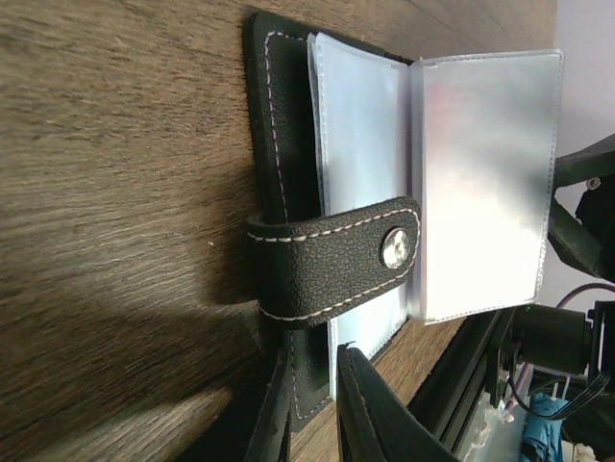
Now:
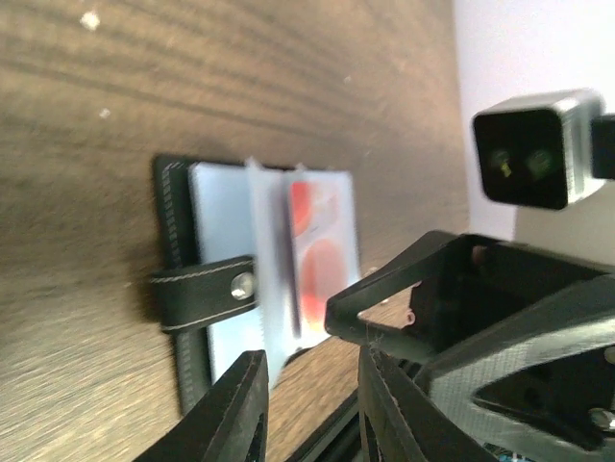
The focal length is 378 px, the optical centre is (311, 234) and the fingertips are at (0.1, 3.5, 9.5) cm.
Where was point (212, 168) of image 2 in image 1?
[338, 46]
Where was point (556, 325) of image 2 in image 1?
out of view
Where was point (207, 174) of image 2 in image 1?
[330, 57]
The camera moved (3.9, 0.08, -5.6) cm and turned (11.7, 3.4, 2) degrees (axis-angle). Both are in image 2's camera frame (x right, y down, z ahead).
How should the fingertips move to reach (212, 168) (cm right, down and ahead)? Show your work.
Match in image 1: (338, 46)
Lens distortion: small
Corrected for the turn = (338, 46) rotated by (-11.7, -3.4, -2) degrees = (309, 134)
Shift in x = 309 - 212 = 97 px
Pixels from centre = 309 - 311 = -2 px
Depth = (focal length * move right - pixels from centre * move ahead) / shift = (378 * 3.9 - (-2) * (-5.6)) / 97 = (1474.2 - 11.2) / 97 = 1463 / 97 = 15.1 cm
Right of the camera = (x - centre x) * depth / focal length = (212 - 311) * 15.1 / 378 = -4.0 cm
Down from the camera = (y - centre y) * depth / focal length = (168 - 234) * 15.1 / 378 = -2.6 cm
Offset = (right, down, depth) - fingertips = (-4.0, -2.6, 15.1) - (0.1, 3.5, 9.5) = (-4.1, -6.1, 5.6) cm
Would closing now pinch that exact spot? no
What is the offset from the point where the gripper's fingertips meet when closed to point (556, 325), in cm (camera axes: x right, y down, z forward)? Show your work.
Match in image 1: out of view, so can't triangulate
Depth: about 10.6 cm
Right of the camera = (x - centre x) * depth / focal length = (556 - 311) * 10.6 / 378 = 6.9 cm
Down from the camera = (y - centre y) * depth / focal length = (325 - 234) * 10.6 / 378 = 2.6 cm
Offset = (right, down, depth) - fingertips = (6.9, 2.6, 10.6) - (0.1, 3.5, 9.5) = (6.8, -0.9, 1.1) cm
Would closing now pinch that exact spot? no
